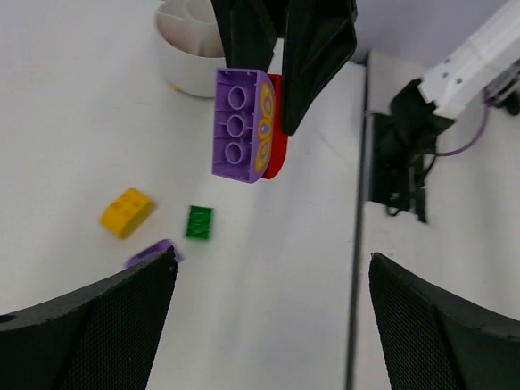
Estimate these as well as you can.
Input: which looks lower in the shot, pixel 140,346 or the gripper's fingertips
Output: Pixel 140,346 is lower in the shot.
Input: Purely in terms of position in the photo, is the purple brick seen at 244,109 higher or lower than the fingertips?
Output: In the photo, the purple brick seen at 244,109 appears higher than the fingertips.
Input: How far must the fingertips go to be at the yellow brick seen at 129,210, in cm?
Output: About 33 centimetres straight-line.
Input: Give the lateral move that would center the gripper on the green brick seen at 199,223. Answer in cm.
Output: My estimate is 11 centimetres to the left.
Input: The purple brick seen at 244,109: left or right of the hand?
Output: Should be left.
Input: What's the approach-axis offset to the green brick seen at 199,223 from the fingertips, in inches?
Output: About 8 inches along the axis.
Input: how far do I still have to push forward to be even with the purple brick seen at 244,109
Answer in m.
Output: Close to 0.09 metres.
